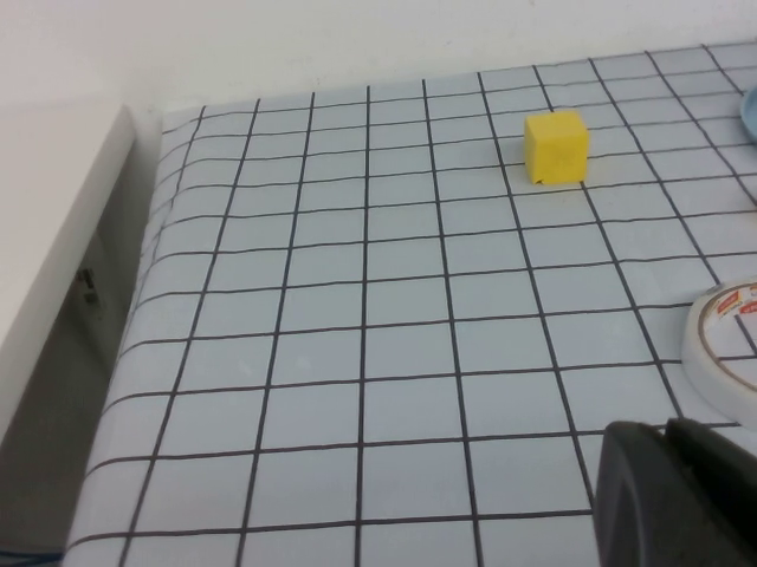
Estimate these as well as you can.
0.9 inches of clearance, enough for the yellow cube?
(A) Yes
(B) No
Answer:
(B)
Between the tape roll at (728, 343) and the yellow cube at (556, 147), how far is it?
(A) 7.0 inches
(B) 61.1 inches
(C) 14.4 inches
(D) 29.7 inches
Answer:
(A)
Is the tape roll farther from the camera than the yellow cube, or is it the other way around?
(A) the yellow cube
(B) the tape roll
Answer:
(A)
